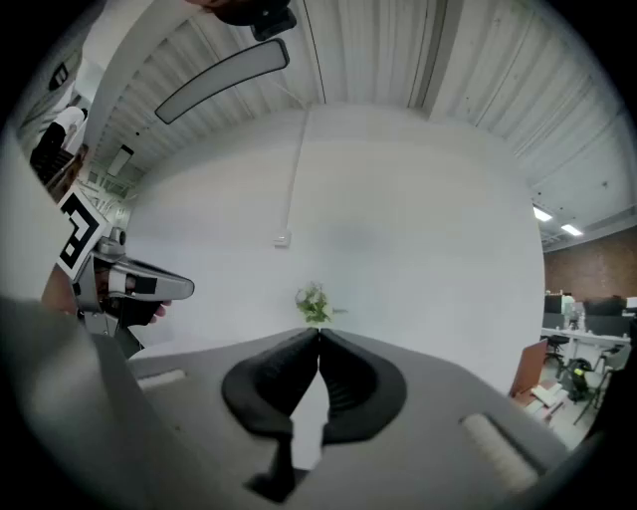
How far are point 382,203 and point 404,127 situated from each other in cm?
71.8

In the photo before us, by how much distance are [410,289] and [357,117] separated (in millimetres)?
1260

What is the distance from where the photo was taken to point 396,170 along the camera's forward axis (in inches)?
30.07

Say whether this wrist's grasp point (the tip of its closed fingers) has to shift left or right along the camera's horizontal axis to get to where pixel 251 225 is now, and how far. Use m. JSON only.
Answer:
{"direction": "left", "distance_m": 0.408}

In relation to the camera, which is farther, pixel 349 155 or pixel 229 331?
pixel 349 155

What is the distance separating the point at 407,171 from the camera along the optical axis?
2.466 feet

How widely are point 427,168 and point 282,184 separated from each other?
911mm

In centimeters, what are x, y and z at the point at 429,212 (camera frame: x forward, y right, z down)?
(68.8, 58.7, -22.2)

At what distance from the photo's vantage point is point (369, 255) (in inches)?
27.75

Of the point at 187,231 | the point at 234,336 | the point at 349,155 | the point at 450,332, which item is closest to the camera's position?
the point at 450,332

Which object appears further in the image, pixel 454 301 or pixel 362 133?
pixel 362 133

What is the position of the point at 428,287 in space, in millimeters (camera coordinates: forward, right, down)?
(625, 523, 161)

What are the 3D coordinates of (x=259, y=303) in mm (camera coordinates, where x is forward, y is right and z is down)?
(750, -326, 264)

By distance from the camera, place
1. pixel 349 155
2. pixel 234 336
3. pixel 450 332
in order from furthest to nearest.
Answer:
pixel 349 155
pixel 234 336
pixel 450 332

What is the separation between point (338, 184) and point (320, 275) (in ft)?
1.686

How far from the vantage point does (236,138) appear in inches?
42.63

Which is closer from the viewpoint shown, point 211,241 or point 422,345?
point 422,345

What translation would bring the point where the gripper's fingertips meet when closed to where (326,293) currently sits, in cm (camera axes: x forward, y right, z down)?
(59.9, 3.9, 13.6)

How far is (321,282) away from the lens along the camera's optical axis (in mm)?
719

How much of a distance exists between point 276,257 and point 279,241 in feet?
0.305

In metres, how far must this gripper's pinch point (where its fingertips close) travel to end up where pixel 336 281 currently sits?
0.613

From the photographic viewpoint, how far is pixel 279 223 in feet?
2.687

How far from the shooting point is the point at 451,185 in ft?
2.263

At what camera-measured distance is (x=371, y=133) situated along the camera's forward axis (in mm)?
845

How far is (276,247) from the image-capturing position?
2.605ft

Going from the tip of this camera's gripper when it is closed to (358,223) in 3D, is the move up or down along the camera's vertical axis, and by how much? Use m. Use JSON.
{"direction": "up", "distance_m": 0.208}

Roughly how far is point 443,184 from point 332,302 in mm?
932
